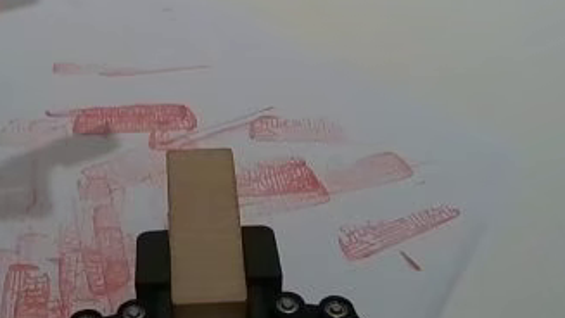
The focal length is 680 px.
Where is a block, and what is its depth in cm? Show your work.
Pixel: (203, 208)
Edge pixels: (171, 255), (241, 252)
Apparent size = sqrt((241 - 171)^2 + (255 - 252)^2) = 70 px
Actual size ≈ 1.6 cm
Distance from the camera = focal length * actual size / apparent size = 680 * 1.6 / 70 = 15.5 cm
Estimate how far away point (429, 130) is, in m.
0.240
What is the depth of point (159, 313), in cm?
14.9
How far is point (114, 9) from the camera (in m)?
0.279
